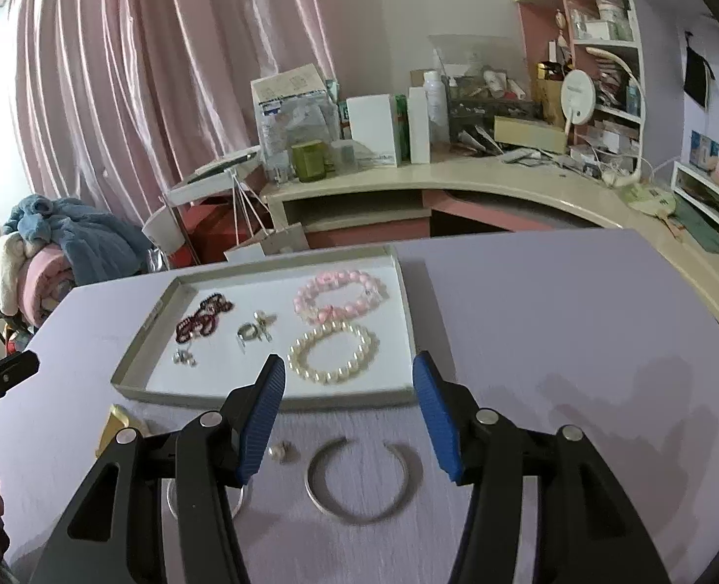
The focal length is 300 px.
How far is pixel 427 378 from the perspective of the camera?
0.098 metres

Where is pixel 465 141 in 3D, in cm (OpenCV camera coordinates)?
(30.0, -41.8, 73.8)

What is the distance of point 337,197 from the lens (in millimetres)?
769

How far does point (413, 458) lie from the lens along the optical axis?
0.179m

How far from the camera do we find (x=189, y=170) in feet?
2.981

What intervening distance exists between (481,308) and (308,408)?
7.25 inches

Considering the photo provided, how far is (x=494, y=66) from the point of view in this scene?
731mm

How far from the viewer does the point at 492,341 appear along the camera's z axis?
9.62 inches

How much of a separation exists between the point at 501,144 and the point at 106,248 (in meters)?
1.383

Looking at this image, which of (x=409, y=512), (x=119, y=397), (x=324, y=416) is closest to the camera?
(x=409, y=512)

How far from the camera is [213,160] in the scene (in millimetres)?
941

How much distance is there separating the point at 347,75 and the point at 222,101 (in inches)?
16.48

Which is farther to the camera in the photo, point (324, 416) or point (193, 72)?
point (193, 72)

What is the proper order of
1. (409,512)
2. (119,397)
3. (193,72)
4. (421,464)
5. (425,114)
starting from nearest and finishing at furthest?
(409,512)
(421,464)
(119,397)
(425,114)
(193,72)

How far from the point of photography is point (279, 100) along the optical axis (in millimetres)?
674

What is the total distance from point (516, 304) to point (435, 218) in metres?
0.485

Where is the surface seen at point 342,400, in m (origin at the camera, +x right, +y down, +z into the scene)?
(-0.012, 0.076, 0.203)

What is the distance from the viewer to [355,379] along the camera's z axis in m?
0.235

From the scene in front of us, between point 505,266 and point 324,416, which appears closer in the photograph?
point 324,416

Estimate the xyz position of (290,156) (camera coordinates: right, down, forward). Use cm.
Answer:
(-16.6, -33.0, 67.2)

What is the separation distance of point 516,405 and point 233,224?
74.8cm

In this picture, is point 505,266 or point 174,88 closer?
point 505,266

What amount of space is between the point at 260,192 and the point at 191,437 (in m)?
0.697
